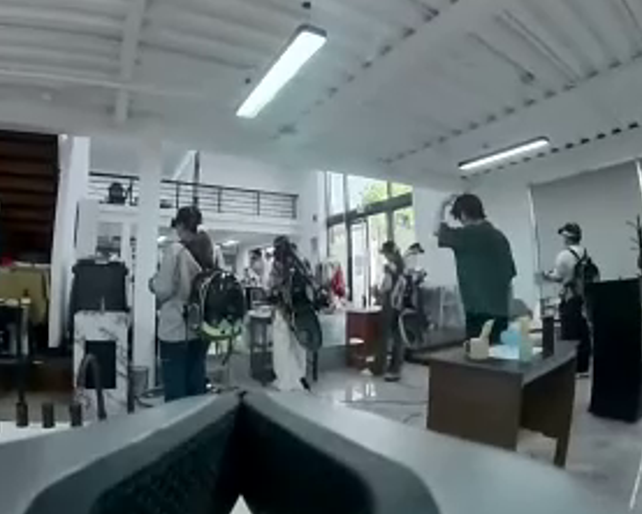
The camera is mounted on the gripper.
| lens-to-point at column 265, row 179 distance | 5.22 meters |
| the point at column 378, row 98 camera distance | 3.30 meters |
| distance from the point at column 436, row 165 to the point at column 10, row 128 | 5.39 meters |
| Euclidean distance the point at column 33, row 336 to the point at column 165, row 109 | 2.68 meters |
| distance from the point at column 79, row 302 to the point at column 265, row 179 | 3.22 meters |
